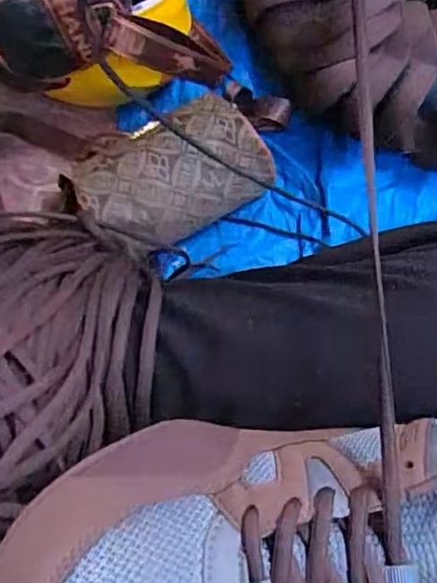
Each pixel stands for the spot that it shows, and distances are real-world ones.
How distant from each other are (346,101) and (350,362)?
520 millimetres

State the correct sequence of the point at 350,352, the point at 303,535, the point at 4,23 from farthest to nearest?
the point at 4,23 → the point at 350,352 → the point at 303,535

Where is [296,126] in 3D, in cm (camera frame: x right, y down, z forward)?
(10.4, -21.7, 77.9)

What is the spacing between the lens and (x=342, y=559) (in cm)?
22.1

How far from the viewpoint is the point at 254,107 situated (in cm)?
80.4

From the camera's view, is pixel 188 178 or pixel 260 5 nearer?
pixel 188 178

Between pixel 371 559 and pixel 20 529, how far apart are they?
0.12m

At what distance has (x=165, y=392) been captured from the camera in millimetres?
299

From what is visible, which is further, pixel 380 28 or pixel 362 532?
pixel 380 28

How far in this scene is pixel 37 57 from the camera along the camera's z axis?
27.31 inches

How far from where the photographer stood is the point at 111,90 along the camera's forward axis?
0.74 meters

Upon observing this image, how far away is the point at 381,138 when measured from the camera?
72.4cm

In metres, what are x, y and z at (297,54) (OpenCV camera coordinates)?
(0.102, -0.304, 0.753)

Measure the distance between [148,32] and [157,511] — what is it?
1.840 feet

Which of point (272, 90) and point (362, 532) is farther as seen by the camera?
point (272, 90)

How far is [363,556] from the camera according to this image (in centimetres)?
22.1

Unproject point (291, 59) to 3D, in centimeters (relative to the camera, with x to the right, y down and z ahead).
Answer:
(9.6, -29.8, 75.9)

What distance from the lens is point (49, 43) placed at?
0.67m

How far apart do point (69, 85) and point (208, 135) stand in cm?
18.1

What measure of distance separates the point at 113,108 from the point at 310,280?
58.4cm

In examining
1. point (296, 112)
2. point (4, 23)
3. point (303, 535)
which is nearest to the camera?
point (303, 535)

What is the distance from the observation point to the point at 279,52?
77.6cm

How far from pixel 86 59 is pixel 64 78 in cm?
5.3
